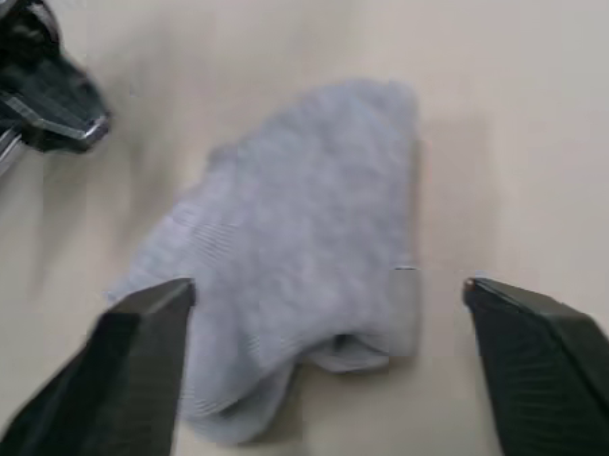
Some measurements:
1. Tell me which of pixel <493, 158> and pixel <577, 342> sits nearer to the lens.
pixel <577, 342>
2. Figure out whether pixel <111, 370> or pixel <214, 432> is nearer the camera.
pixel <111, 370>
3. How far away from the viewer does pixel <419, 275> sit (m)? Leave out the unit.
0.146
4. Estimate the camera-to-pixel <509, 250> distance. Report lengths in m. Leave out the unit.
0.136
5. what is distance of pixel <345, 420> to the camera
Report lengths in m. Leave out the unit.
0.135
